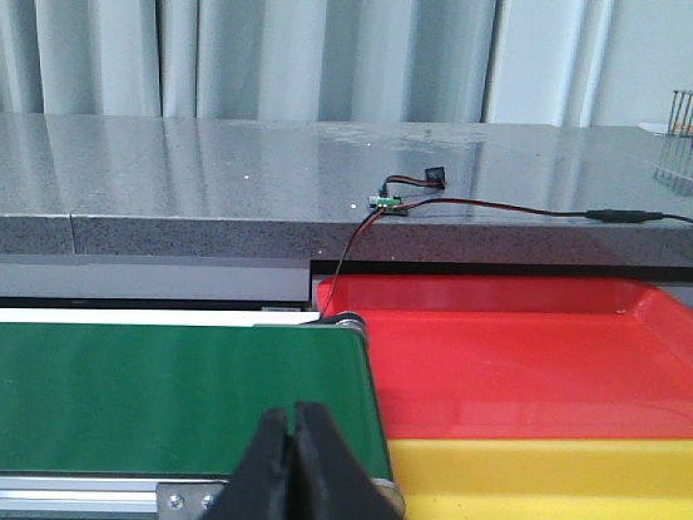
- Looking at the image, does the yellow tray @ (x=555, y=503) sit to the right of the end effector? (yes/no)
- Yes
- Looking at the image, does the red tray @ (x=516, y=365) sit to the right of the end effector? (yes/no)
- Yes
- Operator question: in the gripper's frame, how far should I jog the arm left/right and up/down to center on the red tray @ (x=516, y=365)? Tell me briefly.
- Shift 185 mm to the right and 172 mm down.
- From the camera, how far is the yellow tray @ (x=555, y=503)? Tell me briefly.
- 364 mm.
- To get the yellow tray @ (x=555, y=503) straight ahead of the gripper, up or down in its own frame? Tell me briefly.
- Move down.
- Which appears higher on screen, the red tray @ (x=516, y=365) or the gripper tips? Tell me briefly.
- In the image, the red tray @ (x=516, y=365) appears higher than the gripper tips.
